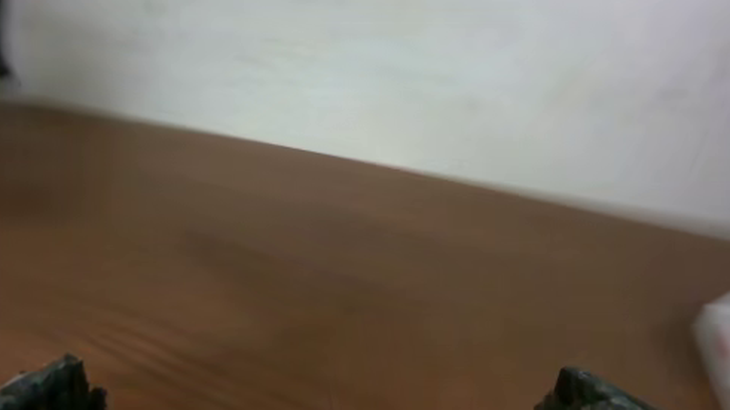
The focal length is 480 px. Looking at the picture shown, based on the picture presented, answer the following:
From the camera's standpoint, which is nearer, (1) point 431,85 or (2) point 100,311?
(2) point 100,311

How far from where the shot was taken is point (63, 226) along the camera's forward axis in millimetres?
449

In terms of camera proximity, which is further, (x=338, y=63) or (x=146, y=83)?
(x=146, y=83)

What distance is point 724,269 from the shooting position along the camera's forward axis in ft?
1.69

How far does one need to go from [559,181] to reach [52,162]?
2.068 ft

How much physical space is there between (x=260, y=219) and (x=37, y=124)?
17.05 inches

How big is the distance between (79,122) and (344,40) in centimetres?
42.3

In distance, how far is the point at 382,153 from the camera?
66.4 centimetres

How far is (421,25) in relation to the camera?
583 millimetres

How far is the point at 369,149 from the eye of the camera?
66.7 centimetres

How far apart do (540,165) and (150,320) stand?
47.6cm

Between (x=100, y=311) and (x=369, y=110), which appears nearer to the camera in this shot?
(x=100, y=311)

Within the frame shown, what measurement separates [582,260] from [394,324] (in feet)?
0.75

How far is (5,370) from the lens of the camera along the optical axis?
0.29m

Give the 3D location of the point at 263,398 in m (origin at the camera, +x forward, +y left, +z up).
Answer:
(0.304, 0.065, -0.125)

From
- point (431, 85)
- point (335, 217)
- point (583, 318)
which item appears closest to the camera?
point (583, 318)

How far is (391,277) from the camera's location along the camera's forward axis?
0.44 meters

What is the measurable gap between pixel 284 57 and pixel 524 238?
1.255 feet

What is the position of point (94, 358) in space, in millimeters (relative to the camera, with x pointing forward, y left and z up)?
(313, 185, -106)

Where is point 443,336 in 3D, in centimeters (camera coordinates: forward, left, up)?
(37.8, -6.0, -10.2)

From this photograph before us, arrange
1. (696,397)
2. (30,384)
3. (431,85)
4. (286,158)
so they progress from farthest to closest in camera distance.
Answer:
1. (286,158)
2. (431,85)
3. (696,397)
4. (30,384)

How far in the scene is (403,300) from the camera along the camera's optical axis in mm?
410

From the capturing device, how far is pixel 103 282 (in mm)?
383
